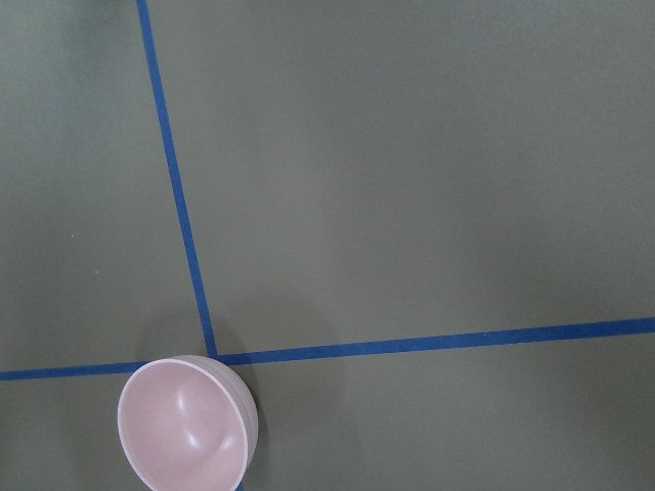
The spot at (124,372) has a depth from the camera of 452 mm.
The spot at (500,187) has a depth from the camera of 324 mm.
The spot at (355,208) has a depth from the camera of 360 mm.
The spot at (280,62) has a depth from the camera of 368 mm.
